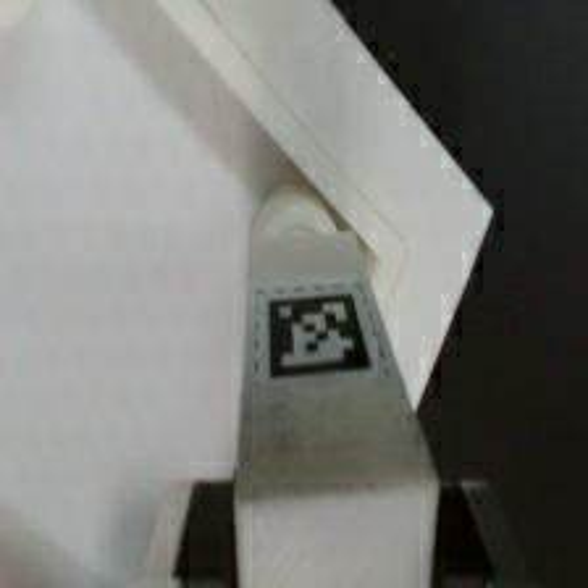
1. Can you tell how far pixel (90,114) is from the camera in metres? Answer in JSON.
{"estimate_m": 0.144}
2. Which one is more in the foreground, pixel (166,208) or pixel (392,87)? Answer in JSON.
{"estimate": "pixel (392,87)"}
3. Is it pixel (497,339) or pixel (129,45) that's farther from the camera? Answer in JSON.
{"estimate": "pixel (497,339)"}
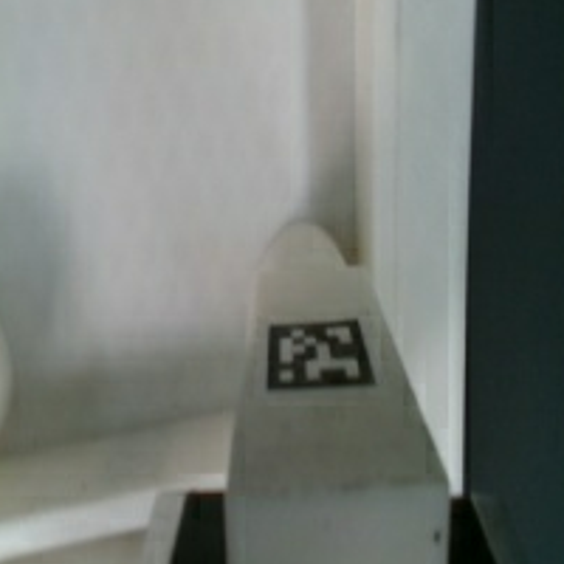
4. Can you tell how far pixel (556,444) is from the camera in metres? Answer in JSON.
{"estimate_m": 0.169}
5. Which one is more in the foreground, pixel (342,334) or pixel (432,430)? Answer in JSON.
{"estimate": "pixel (342,334)"}
6. Is it pixel (63,497) or pixel (396,38) that's farther from the camera? Answer in JSON.
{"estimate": "pixel (63,497)"}
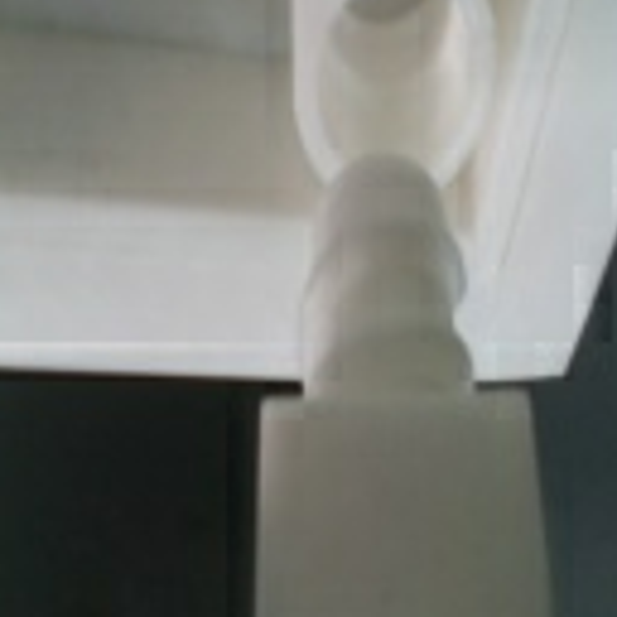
7. Can you tell how far pixel (40,103) is from the camera in metres? Answer in JSON.
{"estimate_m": 0.138}
8. Which one is more in the foreground, pixel (489,65) or pixel (65,445)? Answer in JSON.
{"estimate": "pixel (489,65)"}
